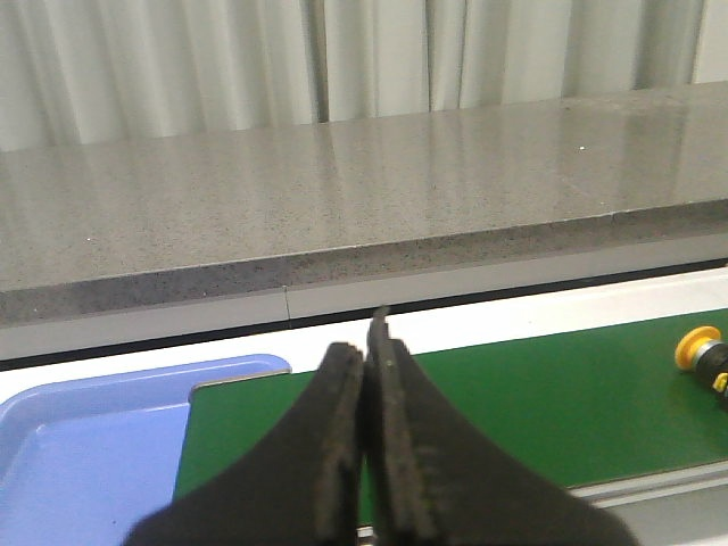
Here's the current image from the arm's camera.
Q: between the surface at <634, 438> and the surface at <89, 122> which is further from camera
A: The surface at <89, 122> is more distant.
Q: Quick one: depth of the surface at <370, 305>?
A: 64.6 cm.
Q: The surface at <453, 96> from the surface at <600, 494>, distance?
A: 101.3 cm
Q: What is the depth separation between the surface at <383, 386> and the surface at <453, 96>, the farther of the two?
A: It's 112.8 cm farther away.
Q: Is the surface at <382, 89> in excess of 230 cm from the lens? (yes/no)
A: no
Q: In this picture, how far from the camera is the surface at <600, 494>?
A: Roughly 33.3 cm from the viewpoint.
